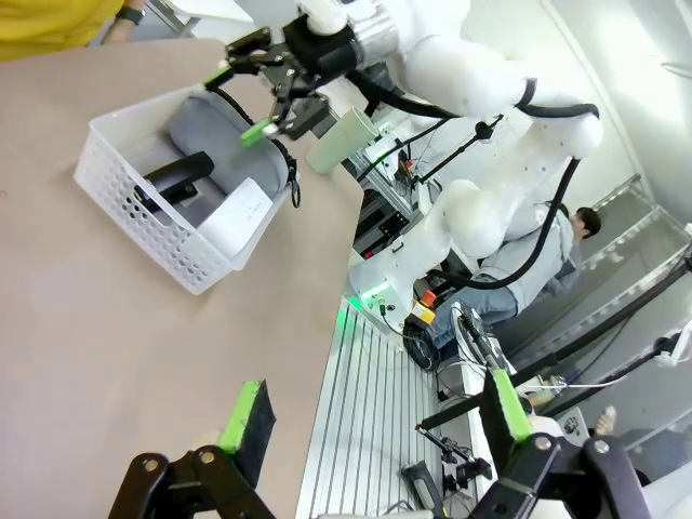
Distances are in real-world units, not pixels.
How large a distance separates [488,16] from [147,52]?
2327 mm

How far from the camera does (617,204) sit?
8.486 feet

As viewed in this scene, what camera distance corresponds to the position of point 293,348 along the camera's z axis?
1.596ft

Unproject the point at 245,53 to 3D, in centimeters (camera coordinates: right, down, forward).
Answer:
(-11.9, -24.8, 36.9)

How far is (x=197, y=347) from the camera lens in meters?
0.37

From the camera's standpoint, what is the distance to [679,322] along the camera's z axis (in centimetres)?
196.7

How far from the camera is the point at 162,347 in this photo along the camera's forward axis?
13.19 inches

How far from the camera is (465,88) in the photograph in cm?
37.6

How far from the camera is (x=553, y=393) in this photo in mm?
1431

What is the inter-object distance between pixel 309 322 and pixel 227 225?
212 mm

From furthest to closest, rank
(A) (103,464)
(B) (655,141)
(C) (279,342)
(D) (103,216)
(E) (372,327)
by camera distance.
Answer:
1. (B) (655,141)
2. (E) (372,327)
3. (C) (279,342)
4. (D) (103,216)
5. (A) (103,464)

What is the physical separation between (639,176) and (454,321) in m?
2.39

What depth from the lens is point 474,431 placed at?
0.88 m

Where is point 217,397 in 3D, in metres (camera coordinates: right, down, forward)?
(-0.133, 0.115, 0.354)

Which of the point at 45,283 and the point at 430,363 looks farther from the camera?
the point at 430,363

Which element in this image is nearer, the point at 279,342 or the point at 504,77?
the point at 504,77

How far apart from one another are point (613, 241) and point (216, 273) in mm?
3017

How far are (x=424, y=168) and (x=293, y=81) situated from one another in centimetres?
228.9

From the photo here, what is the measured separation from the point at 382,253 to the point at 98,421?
78.8 centimetres

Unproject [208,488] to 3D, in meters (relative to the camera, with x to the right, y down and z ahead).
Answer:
(-0.035, 0.050, 0.080)

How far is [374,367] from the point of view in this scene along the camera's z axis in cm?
90.1

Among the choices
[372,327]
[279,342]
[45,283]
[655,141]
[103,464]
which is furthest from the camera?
[655,141]

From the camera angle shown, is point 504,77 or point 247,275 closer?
point 504,77
